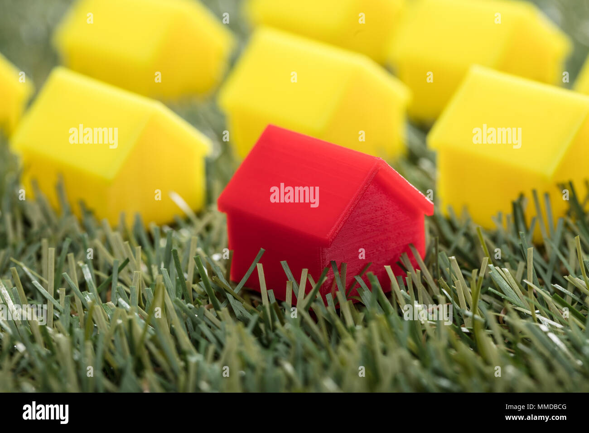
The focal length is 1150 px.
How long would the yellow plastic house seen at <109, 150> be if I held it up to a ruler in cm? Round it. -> 3
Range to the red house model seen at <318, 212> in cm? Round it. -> 16
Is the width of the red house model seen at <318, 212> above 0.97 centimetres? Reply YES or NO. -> YES
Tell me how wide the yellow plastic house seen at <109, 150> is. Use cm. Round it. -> 2
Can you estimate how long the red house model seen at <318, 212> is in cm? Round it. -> 3
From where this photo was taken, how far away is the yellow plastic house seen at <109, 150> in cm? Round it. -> 19
